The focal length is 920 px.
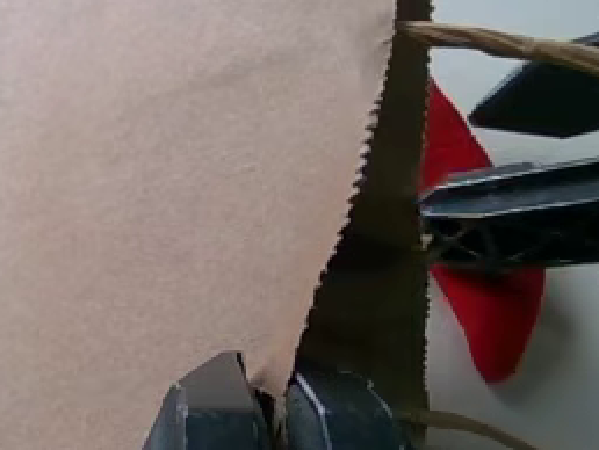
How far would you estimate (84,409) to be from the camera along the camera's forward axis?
0.112 metres

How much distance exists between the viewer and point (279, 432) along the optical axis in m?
0.083

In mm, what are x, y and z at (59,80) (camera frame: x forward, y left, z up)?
(167, 44, 27)

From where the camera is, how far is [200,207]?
5.25 inches

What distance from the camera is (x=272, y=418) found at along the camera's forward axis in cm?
8.6

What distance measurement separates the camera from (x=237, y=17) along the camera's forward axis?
16.3 centimetres

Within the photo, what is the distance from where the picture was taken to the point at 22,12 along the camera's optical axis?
7.37 inches

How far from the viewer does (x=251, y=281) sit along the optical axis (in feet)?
0.396

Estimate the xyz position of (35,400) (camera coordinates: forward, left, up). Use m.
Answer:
(0.115, 0.034, -0.023)

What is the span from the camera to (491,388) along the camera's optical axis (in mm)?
252

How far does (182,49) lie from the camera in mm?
161

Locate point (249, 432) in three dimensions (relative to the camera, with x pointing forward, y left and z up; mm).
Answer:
(72, 4, -16)
